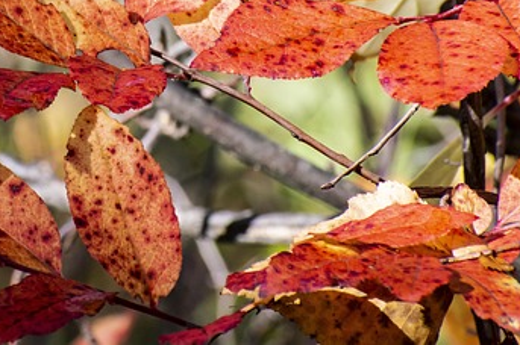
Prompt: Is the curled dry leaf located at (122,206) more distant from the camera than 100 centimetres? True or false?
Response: False

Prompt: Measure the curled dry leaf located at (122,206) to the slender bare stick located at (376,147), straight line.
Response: Close to 7.8 centimetres.

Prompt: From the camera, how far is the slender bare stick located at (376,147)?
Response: 42.9 centimetres, roughly.

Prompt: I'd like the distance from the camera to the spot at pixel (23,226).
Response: The depth is 44.6 centimetres.

